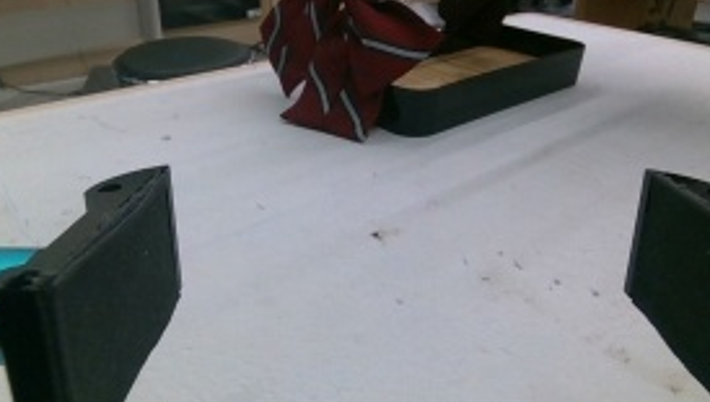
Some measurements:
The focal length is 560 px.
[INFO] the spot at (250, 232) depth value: 0.245 meters
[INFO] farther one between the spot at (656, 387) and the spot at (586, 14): The spot at (586, 14)
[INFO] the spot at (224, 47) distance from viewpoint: 1.316 meters
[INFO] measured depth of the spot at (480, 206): 0.270 meters
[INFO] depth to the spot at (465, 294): 0.213 meters
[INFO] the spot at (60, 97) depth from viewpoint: 2.137 meters
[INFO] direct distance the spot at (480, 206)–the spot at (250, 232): 0.109 meters
